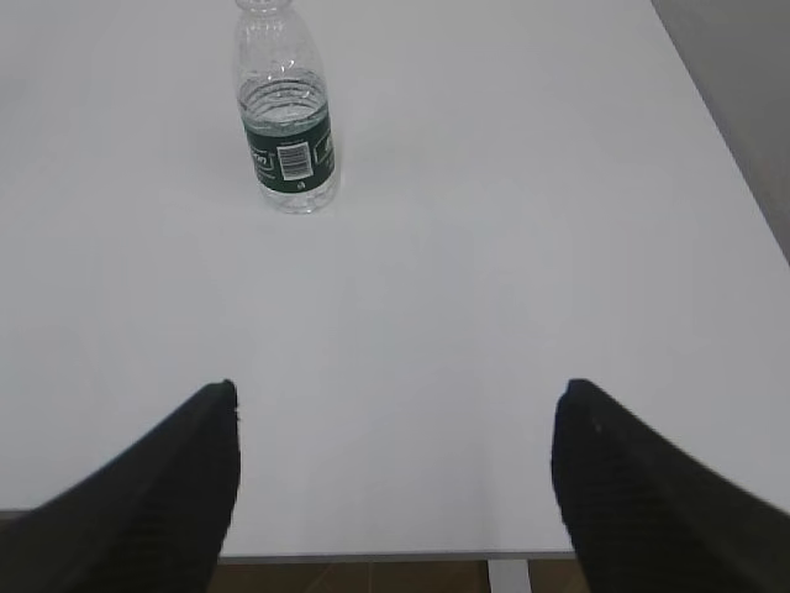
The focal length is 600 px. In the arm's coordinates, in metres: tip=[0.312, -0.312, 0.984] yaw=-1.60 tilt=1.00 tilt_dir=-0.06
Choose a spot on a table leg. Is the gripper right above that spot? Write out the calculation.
Table leg: pixel (509, 575)
Where the gripper would land: (368, 560)
Gap right in the image ≈ 0.070 m
Gap up in the image ≈ -0.008 m
Image right, in the arm's axes = (cos(yaw), sin(yaw)) = (cos(-1.60), sin(-1.60)) = (-0.029, -1.000)
Image up, in the arm's axes = (-sin(yaw), cos(yaw)) = (1.000, -0.029)
Move = gap right × image right + gap up × image up = 0.070 × (-0.029, -1.000) + (-0.008) × (1.000, -0.029) = (-0.010, -0.070) m
Goal = tip + move = (0.312, -0.312) + (-0.010, -0.070) = (0.302, -0.382) m
Distance to move = √((-0.010)² + (-0.070)²) = 0.071 m
Lined up (within 0.02 m)? 0.071 ≥ 0.02, so no
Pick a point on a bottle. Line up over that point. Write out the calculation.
Bottle: pixel (286, 117)
Where the gripper would land: (368, 560)
Gap right in the image ≈ -0.053 m
Gap up in the image ≈ 0.247 m
Image right, in the arm's axes = (cos(yaw), sin(yaw)) = (cos(-1.60), sin(-1.60)) = (-0.029, -1.000)
Image up, in the arm's axes = (-sin(yaw), cos(yaw)) = (1.000, -0.029)
Move = gap right × image right + gap up × image up = -0.053 × (-0.029, -1.000) + 0.247 × (1.000, -0.029) = (0.249, 0.046) m
Goal = tip + move = (0.312, -0.312) + (0.249, 0.046) = (0.561, -0.266) m
Distance to move = √(0.249² + 0.046²) = 0.253 m
Already lined up (within 0.02 m)? 0.253 ≥ 0.02, so no
